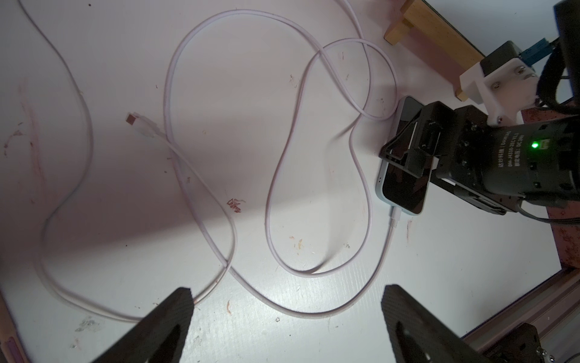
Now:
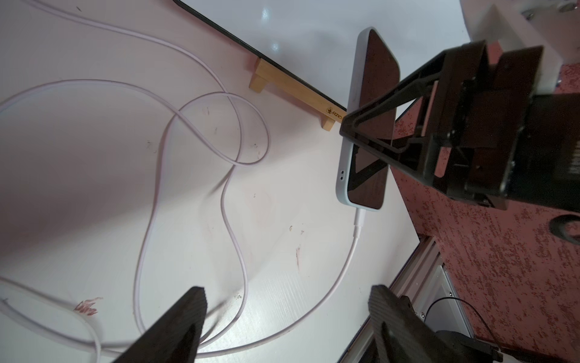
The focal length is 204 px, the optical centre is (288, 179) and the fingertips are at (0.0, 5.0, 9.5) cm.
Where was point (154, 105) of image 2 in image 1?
[301, 41]
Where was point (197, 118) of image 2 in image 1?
[334, 61]
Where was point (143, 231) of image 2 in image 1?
[278, 156]
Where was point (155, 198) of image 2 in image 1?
[291, 129]
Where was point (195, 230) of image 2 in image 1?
[320, 169]
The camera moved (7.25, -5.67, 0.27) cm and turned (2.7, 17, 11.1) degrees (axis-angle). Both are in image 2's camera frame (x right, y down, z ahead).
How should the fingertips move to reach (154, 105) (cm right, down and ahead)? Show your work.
Same point in image 1: (301, 41)
Lens distortion: small
With the camera's turn undone = (301, 41) rotated by (-2.7, -17, -11.1) degrees = (214, 55)
Disparity in x = 214 - 154 = 60 px
Pixels from centre = 214 - 288 = -74 px
Depth = (focal length * move right - pixels from centre * move ahead) / disparity = (204 * 7.25 - (-74) * 0.27) / 60 = (1479 - (-19.98)) / 60 = 1498.98 / 60 = 25.0 cm
Right of the camera ≈ -16.4 cm
Down from the camera ≈ -8.6 cm
From the fingertips = (right, down, depth) - fingertips = (-16.4, -8.6, 25.0) - (0.0, 5.0, 9.5) = (-16.4, -13.6, 15.5) cm
Between the fingers? no
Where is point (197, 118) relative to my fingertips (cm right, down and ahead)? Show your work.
Same point in image 1: (334, 61)
Lens distortion: small
With the camera's turn undone = (334, 61) rotated by (-2.7, -17, -11.1) degrees = (251, 74)
Disparity in x = 251 - 197 = 54 px
Pixels from centre = 251 - 288 = -37 px
Depth = (focal length * move right - pixels from centre * move ahead) / disparity = (204 * 7.25 - (-37) * 0.27) / 54 = (1479 - (-9.99)) / 54 = 1488.99 / 54 = 27.6 cm
Right of the camera ≈ -12.3 cm
Down from the camera ≈ -7.8 cm
From the fingertips = (right, down, depth) - fingertips = (-12.3, -7.8, 27.6) - (0.0, 5.0, 9.5) = (-12.3, -12.8, 18.1) cm
Between the fingers? no
